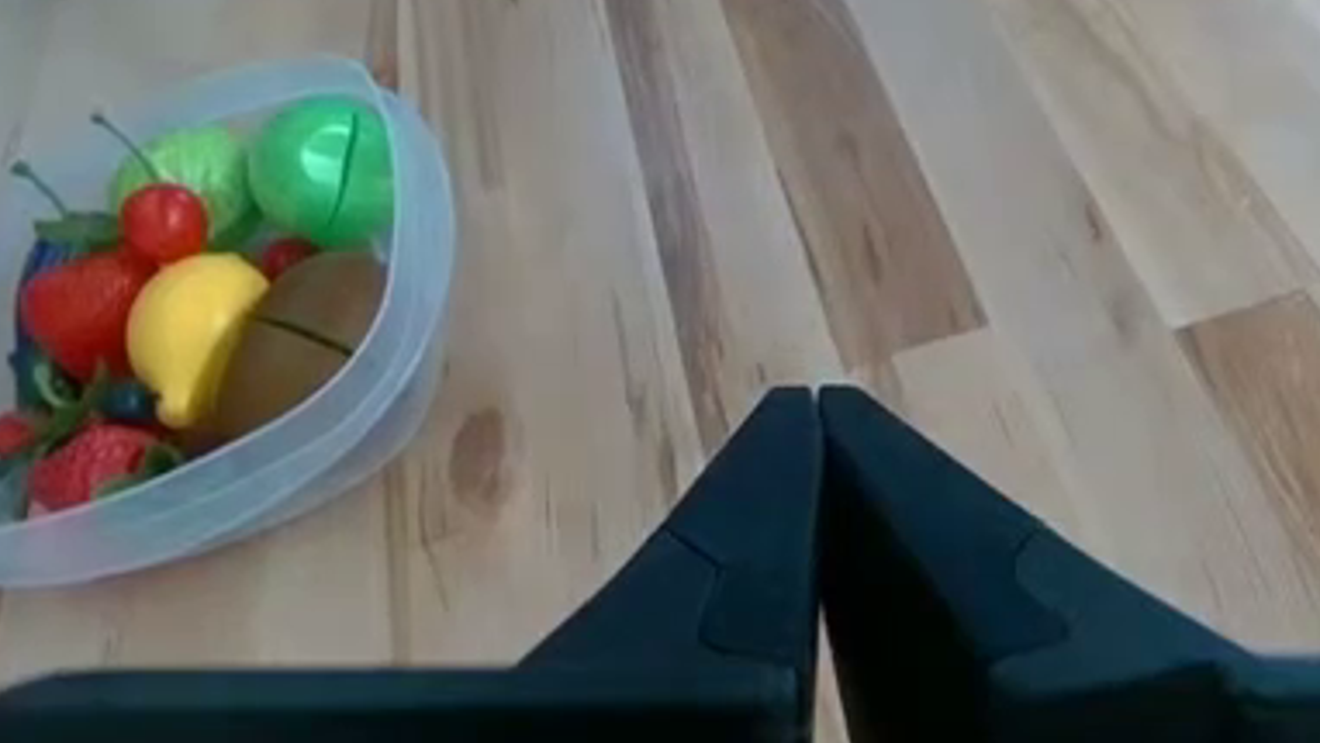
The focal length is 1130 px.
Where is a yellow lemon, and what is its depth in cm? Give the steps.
Position in the image: (202, 292)
Edges: (156, 389), (219, 254)
Size in pixels = √((219 - 156)² + (389 - 254)²) = 149 px
Real size ≈ 4.3 cm
Depth = focal length · real size / size in pixels = 1130 · 4.3 / 149 = 32.6 cm
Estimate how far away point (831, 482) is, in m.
0.086
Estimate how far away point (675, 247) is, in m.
0.365
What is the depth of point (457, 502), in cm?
32.3
